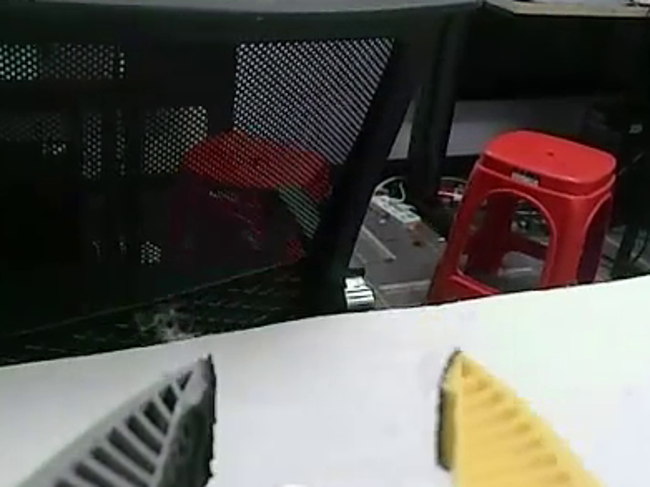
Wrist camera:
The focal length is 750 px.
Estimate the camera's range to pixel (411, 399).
1.2 feet
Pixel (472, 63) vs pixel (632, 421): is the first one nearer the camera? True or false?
false
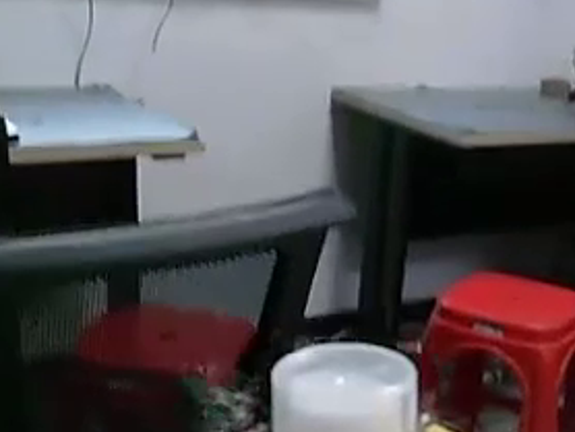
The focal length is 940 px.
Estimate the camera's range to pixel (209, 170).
7.2 feet
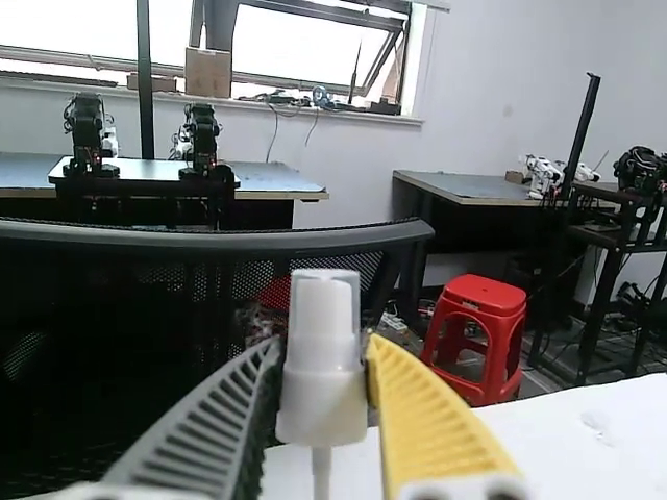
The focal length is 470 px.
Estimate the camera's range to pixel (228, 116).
6.0 feet
